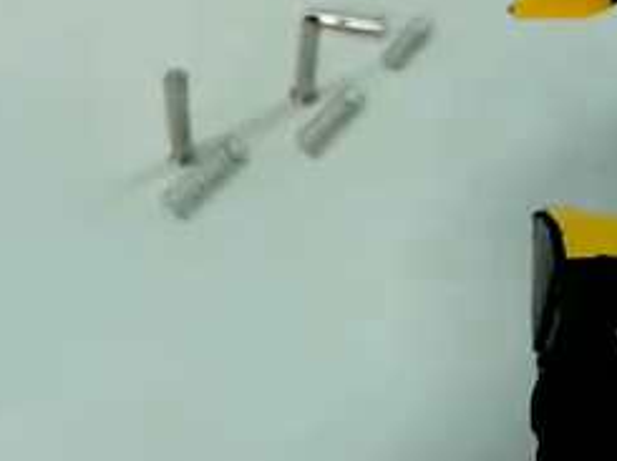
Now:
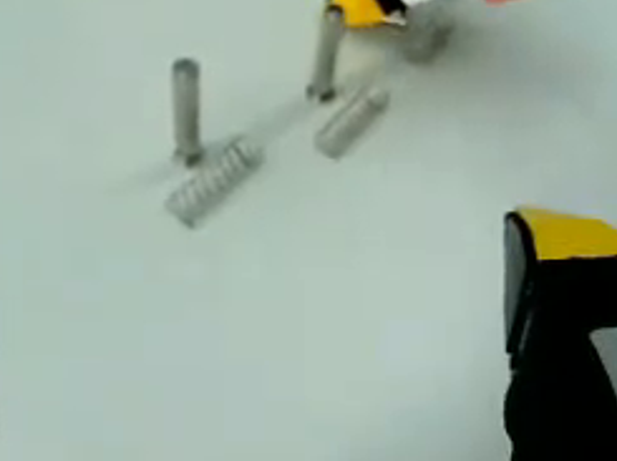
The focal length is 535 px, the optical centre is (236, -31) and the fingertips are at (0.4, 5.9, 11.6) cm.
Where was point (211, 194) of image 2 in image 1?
[202, 189]
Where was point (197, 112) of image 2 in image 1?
[188, 117]
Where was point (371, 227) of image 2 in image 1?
[348, 218]
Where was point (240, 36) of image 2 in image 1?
[227, 45]
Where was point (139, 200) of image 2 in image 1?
[133, 198]
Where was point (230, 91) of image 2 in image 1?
[218, 98]
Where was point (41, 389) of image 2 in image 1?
[32, 380]
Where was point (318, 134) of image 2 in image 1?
[300, 134]
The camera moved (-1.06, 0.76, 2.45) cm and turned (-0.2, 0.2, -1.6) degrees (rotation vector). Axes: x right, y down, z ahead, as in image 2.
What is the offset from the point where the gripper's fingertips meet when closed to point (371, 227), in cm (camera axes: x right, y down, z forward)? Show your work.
Same point in image 1: (348, 218)
Lens distortion: too large to triangulate
Depth ≈ 21.5 cm
Right of the camera ≈ 6.1 cm
Down from the camera ≈ 11.6 cm
From the fingertips = (right, down, depth) - fingertips = (6.1, 11.6, 21.5) - (0.4, 5.9, 11.6) = (5.7, 5.7, 9.9) cm
Between the fingers? no
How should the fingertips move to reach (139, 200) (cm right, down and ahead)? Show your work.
Same point in image 1: (133, 198)
Lens distortion: too large to triangulate
Depth ≈ 22.6 cm
Right of the camera ≈ -4.4 cm
Down from the camera ≈ 10.5 cm
From the fingertips = (right, down, depth) - fingertips = (-4.4, 10.5, 22.6) - (0.4, 5.9, 11.6) = (-4.8, 4.6, 11.0) cm
Between the fingers? no
